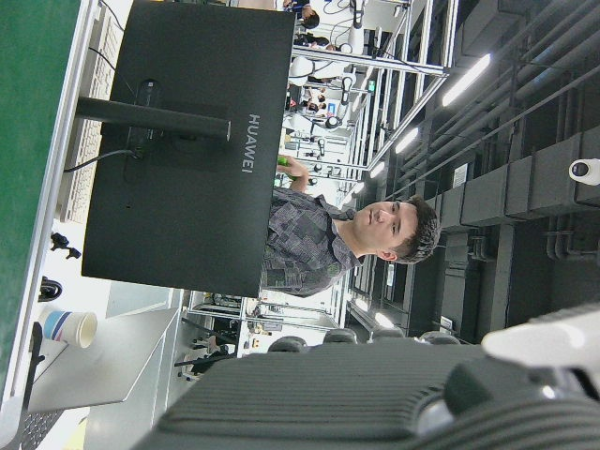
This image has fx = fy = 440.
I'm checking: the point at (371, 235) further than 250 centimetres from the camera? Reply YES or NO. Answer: NO
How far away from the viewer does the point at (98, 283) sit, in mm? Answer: 1039 millimetres
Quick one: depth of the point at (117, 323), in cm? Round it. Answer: 102 centimetres
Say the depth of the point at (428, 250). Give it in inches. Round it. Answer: 47 inches
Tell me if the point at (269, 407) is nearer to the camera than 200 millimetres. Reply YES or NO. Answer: YES
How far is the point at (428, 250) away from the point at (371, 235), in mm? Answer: 159 millimetres
